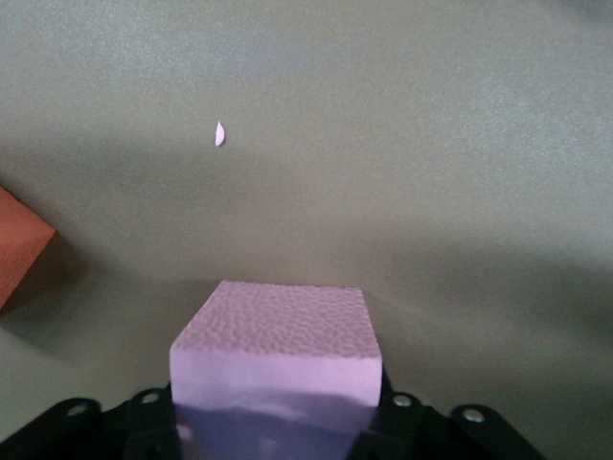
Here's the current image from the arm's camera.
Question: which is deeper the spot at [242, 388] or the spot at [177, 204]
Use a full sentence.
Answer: Ranking the spot at [242, 388] and the spot at [177, 204] by depth, the farther comes out as the spot at [177, 204].

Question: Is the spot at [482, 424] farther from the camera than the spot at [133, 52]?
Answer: No

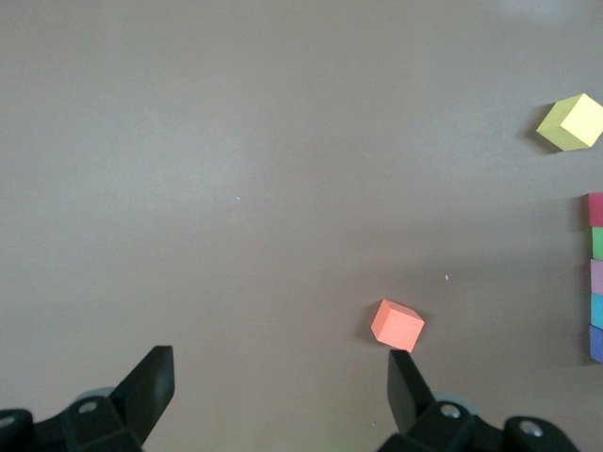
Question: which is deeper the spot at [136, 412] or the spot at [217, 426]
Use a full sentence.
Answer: Ranking the spot at [136, 412] and the spot at [217, 426] by depth, the farther comes out as the spot at [217, 426].

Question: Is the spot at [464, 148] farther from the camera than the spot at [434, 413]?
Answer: Yes

